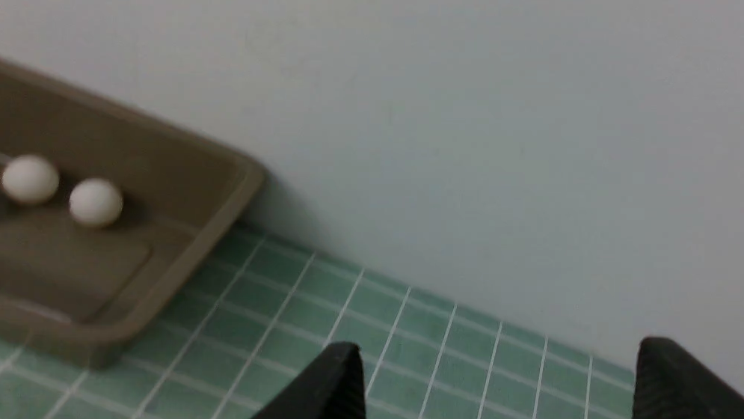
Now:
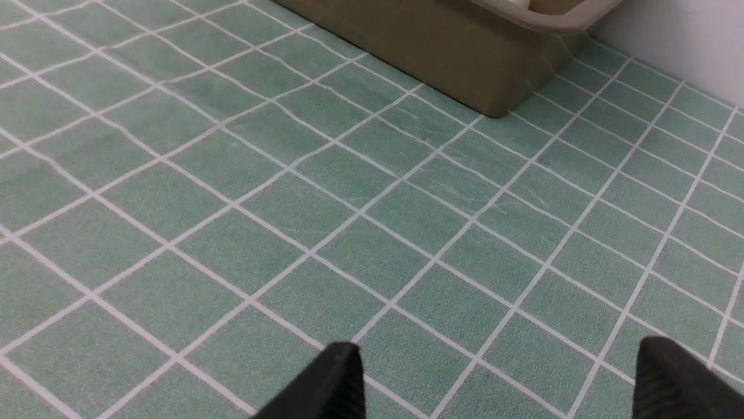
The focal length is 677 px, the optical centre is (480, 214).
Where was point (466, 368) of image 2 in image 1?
out of view
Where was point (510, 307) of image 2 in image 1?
out of view
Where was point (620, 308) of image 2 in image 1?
out of view
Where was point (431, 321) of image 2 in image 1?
out of view
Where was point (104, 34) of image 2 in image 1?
out of view
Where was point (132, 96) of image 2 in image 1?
out of view
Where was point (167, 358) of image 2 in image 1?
out of view
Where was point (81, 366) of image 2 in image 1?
out of view
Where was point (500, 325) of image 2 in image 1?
out of view
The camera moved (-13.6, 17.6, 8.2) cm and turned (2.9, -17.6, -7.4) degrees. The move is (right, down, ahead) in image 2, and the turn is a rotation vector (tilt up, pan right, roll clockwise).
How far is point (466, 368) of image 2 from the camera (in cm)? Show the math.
In image 1: out of view, so can't triangulate
Depth by eye ≈ 30.4 cm
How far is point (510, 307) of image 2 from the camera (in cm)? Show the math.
In image 1: out of view, so can't triangulate
Depth by eye ≈ 33.9 cm
